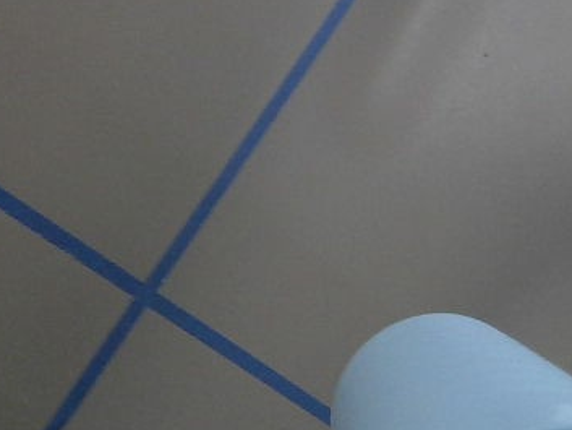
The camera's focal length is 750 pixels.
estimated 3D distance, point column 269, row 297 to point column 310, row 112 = 12 cm
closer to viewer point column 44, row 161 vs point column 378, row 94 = Point column 44, row 161
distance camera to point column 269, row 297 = 48 cm
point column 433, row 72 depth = 53 cm
